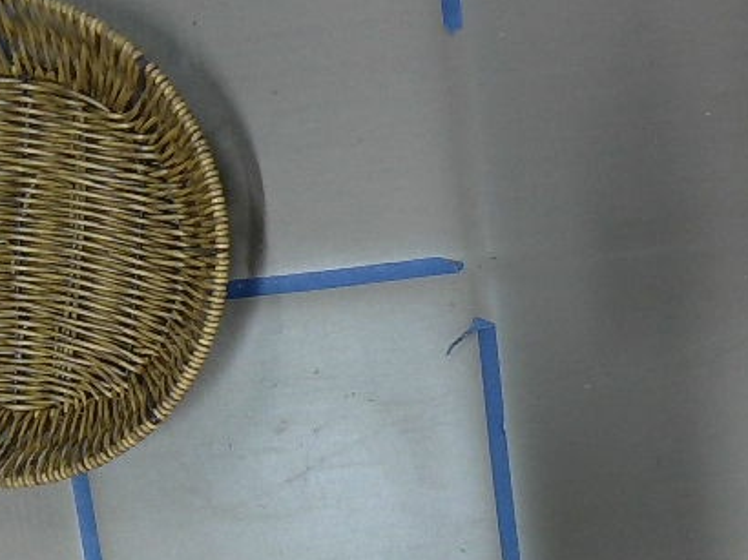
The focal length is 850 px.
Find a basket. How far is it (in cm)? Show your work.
Location: (39, 139)
Endpoints: (55, 0), (55, 480)
Apparent size = 480 - 0 = 480 px
Physical size: about 23.6 cm
Depth = focal length * physical size / apparent size = 850 * 23.6 / 480 = 41.8 cm
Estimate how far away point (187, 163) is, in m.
0.43
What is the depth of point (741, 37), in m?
0.44
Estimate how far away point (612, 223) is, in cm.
44.9
